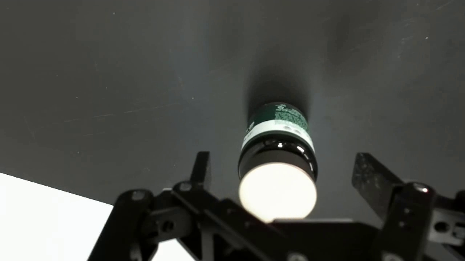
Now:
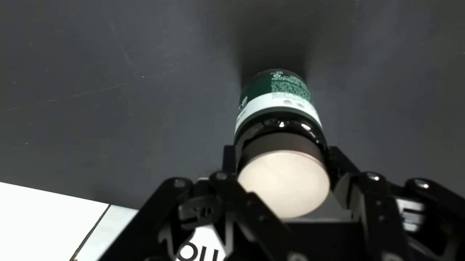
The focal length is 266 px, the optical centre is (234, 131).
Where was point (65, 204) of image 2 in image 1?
[103, 212]
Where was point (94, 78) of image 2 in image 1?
[147, 97]
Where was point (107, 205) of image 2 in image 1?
hidden
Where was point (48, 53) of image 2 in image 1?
[109, 73]
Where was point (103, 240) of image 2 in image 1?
hidden
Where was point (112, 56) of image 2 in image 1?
[166, 78]
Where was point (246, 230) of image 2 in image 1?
on the gripper
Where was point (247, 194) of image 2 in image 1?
on the gripper
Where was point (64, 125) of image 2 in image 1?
[113, 138]
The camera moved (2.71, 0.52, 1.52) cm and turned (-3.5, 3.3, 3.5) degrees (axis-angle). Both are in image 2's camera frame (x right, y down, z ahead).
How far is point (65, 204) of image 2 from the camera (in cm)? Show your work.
In image 1: (103, 212)
Lens distortion: small
With the camera's turn undone = (103, 212) rotated by (3.5, -3.3, -3.5) degrees = (91, 205)
Shift in x = 91 − 65 = 26 px
Pixels from centre = 91 − 234 = -143 px
Depth = (focal length × move right − pixels from centre × move ahead) / shift = (266 × 2.71 − (-143) × 1.52) / 26 = (720.86 − (-217.36)) / 26 = 938.22 / 26 = 36.1 cm
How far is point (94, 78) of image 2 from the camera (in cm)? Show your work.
In image 1: (147, 97)
Lens distortion: small
With the camera's turn undone = (147, 97) rotated by (3.5, -3.3, -3.5) degrees = (126, 85)
Shift in x = 126 − 94 = 32 px
Pixels from centre = 126 − 234 = -108 px
Depth = (focal length × move right − pixels from centre × move ahead) / shift = (266 × 2.71 − (-108) × 1.52) / 32 = (720.86 − (-164.16)) / 32 = 885.02 / 32 = 27.7 cm
